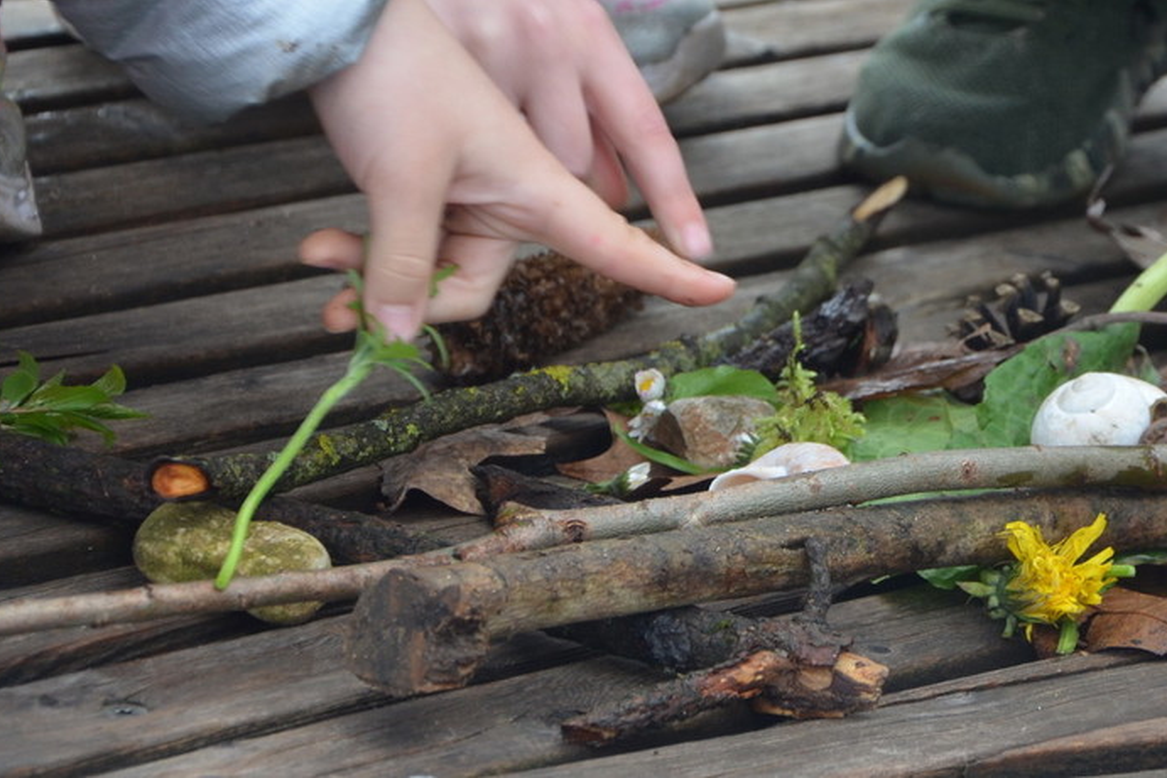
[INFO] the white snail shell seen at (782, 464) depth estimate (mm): 881
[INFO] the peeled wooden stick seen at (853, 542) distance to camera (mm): 839
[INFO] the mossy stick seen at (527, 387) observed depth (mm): 930
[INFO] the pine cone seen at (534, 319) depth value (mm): 981
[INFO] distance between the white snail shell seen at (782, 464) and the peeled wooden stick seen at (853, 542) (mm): 51
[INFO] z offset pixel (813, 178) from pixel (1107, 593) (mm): 292
